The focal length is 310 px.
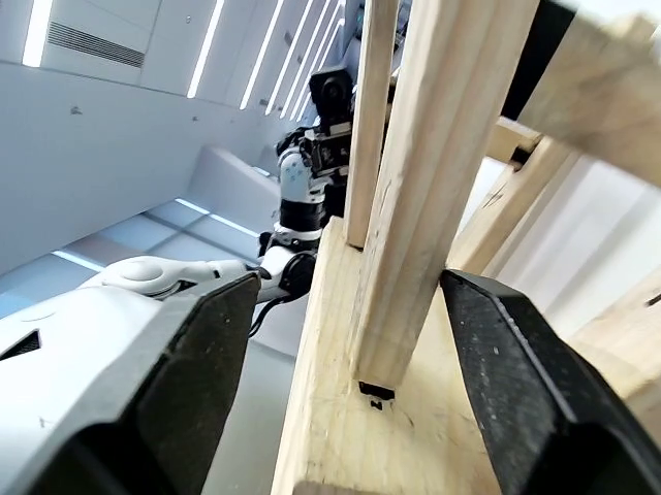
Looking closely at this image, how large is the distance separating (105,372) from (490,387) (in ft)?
0.249

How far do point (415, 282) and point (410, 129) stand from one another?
4.0 centimetres

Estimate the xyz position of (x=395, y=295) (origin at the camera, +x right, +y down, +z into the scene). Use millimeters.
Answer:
(16, 9, 91)

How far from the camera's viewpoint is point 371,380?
10.4 centimetres

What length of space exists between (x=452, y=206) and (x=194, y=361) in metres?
0.071

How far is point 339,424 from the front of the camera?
0.095m

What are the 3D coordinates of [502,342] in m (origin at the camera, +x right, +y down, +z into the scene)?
(0.033, 0.016, 0.065)

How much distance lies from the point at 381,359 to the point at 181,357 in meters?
0.061

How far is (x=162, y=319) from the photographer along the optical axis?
0.066 m

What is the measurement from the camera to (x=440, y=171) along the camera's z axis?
0.258 feet

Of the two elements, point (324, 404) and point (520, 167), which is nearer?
point (324, 404)

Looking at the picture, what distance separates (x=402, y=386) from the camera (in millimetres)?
110

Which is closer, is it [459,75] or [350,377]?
[459,75]

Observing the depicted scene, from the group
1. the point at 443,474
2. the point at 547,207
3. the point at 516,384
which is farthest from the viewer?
the point at 547,207

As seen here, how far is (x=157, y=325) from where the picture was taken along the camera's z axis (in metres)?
0.064

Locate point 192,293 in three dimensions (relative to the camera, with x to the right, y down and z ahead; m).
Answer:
(-0.036, 0.007, 0.076)

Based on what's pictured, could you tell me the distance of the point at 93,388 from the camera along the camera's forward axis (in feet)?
0.172

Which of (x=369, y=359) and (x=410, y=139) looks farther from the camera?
(x=369, y=359)

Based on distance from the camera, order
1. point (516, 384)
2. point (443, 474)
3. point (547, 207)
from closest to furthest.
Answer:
point (516, 384)
point (443, 474)
point (547, 207)

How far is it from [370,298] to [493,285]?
3.3 cm

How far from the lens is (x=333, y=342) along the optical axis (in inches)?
4.91

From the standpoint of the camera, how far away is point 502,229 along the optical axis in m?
0.270

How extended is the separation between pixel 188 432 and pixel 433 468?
0.221 ft
